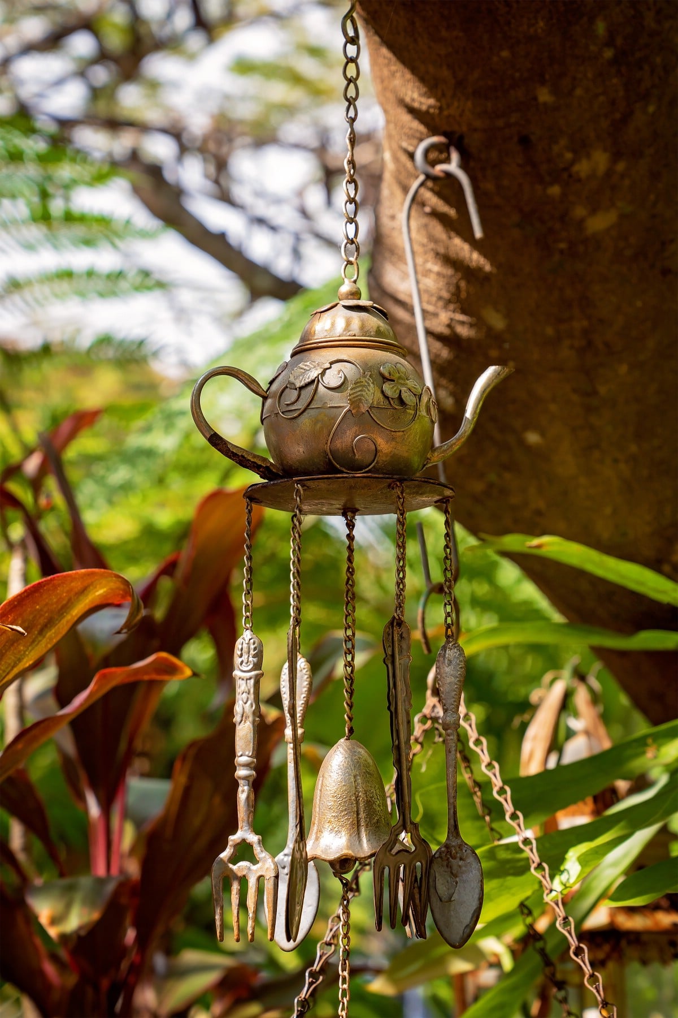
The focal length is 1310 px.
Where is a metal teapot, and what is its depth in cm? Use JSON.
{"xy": [347, 401], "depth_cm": 61.6}
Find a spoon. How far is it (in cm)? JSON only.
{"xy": [453, 850], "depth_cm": 64.3}
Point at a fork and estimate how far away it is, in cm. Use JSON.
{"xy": [245, 800], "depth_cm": 60.7}
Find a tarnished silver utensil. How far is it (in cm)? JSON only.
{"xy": [404, 829], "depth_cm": 63.0}
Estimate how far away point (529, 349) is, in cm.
89.2
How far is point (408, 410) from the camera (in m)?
0.628
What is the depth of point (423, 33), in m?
0.750
